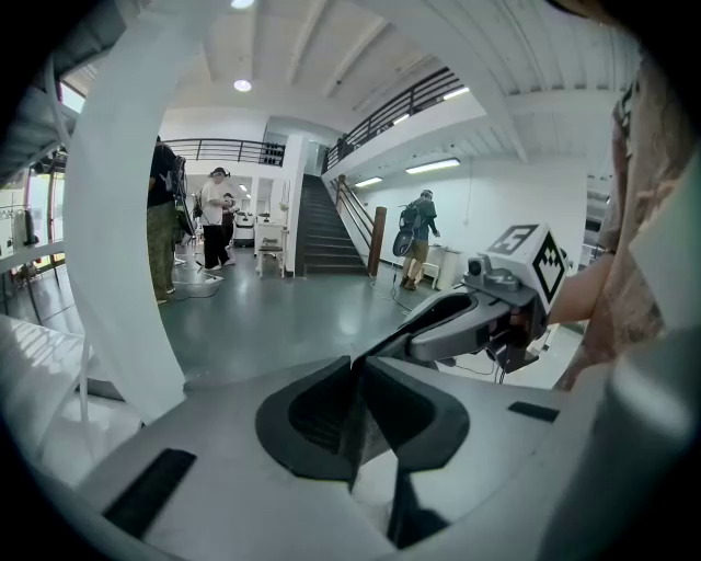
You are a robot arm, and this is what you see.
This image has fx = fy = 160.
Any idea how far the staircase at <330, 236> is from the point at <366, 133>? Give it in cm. 276.2
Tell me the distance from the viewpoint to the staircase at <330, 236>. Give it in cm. 338.8
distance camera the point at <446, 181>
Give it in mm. 2764
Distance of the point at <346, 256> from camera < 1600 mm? no
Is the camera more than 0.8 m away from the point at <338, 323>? yes
